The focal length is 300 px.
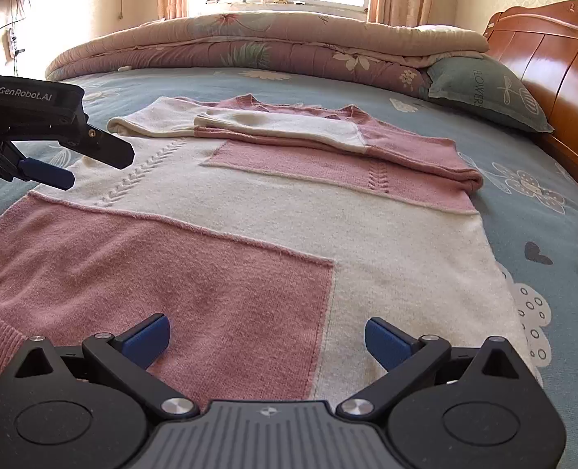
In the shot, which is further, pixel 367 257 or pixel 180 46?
pixel 180 46

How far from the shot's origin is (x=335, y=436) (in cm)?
4.7

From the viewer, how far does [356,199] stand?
26.3cm

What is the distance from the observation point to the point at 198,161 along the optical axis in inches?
11.60

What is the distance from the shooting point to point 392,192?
0.926ft

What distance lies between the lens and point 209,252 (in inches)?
7.59

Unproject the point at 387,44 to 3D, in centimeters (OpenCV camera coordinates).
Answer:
(32.8, -61.3, 81.2)

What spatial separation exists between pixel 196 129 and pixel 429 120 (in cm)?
50.4

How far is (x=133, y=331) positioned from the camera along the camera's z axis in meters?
0.099

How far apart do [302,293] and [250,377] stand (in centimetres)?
6.1

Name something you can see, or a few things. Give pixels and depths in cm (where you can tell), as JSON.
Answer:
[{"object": "bed", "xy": [557, 229]}, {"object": "rolled floral quilt", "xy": [263, 43], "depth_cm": 87.1}, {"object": "grey-green pillow", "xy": [488, 89], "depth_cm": 67.8}]

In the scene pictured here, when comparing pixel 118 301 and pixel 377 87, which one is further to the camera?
pixel 377 87

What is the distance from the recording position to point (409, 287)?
186mm

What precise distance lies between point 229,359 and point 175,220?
0.114 metres

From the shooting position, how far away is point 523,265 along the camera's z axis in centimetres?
22.3

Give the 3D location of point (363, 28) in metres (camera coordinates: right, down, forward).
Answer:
(0.252, -0.662, 0.800)

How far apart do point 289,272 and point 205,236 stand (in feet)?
0.210

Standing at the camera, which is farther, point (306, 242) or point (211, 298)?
point (306, 242)
